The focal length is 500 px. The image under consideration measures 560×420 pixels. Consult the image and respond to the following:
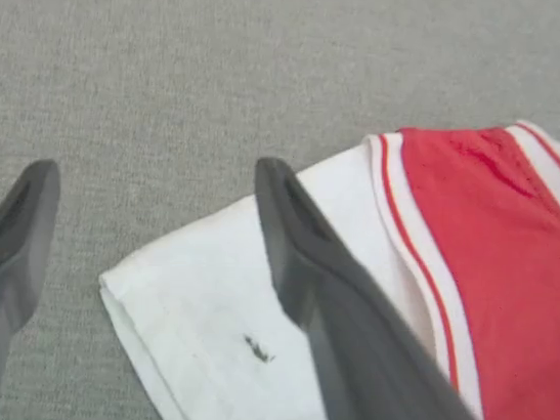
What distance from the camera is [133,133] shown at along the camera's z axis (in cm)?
20.7

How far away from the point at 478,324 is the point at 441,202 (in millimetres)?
49

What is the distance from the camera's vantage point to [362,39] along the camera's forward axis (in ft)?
0.92

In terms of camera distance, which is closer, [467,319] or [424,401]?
[424,401]

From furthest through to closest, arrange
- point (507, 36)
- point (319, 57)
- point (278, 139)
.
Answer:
point (507, 36) → point (319, 57) → point (278, 139)

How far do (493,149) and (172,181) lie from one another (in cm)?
14.8

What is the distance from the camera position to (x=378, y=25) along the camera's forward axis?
292 mm

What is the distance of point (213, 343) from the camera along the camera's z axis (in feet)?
0.60

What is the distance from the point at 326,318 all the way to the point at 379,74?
21.5 cm

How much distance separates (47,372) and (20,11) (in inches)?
6.62

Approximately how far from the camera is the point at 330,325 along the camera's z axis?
0.256 feet

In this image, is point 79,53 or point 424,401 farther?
point 79,53

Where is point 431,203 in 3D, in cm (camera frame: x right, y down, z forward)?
(6.0, -0.4, 23.2)

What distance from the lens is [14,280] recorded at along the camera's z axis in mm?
76

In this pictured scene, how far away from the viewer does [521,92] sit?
0.30 m

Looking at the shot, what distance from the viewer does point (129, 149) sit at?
0.20 m

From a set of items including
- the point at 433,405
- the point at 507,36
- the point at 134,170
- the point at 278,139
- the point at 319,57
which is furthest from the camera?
the point at 507,36

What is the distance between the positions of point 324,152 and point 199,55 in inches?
2.95

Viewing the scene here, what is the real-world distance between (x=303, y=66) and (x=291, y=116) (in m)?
0.03

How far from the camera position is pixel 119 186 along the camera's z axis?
19.5 cm

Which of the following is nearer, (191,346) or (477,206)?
(191,346)

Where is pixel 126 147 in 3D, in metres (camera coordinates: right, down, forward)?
(-0.063, -0.026, 0.203)

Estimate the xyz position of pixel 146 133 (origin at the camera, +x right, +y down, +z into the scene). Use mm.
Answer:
(-56, -33, 209)
